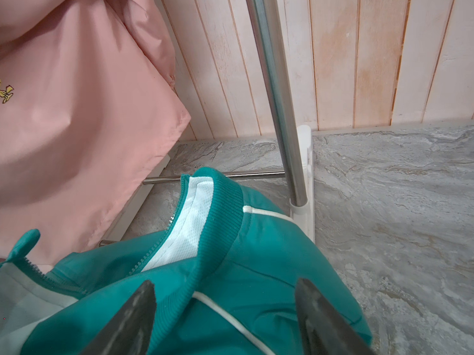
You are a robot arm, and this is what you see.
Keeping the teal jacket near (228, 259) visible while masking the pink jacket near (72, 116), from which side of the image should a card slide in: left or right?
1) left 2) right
1) left
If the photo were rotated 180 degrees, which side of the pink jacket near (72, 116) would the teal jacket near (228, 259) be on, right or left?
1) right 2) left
2) left
